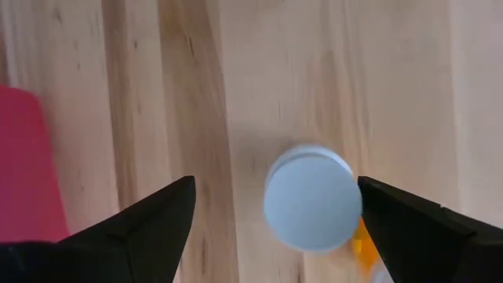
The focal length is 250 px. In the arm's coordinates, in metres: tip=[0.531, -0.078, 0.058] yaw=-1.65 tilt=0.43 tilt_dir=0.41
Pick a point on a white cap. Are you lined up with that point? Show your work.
White cap: at (313, 196)
Where the gripper would land: (280, 185)
Gap right in the picture ≈ 0.014 m
Gap up in the picture ≈ -0.001 m
Picture right, in the arm's axes = (cos(yaw), sin(yaw)) = (cos(-1.65), sin(-1.65)) = (-0.079, -0.997)
Picture up, in the arm's axes = (-sin(yaw), cos(yaw)) = (0.997, -0.079)
Move = gap right · picture right + gap up · picture up = 0.014 · (-0.079, -0.997) + (-0.001) · (0.997, -0.079) = (-0.002, -0.014) m
New position = tip + move = (0.531, -0.078) + (-0.002, -0.014) = (0.529, -0.092) m
Distance to move = √((-0.002)² + (-0.014)²) = 0.014 m
Lined up (within 0.02 m)? 0.014 < 0.02, so yes
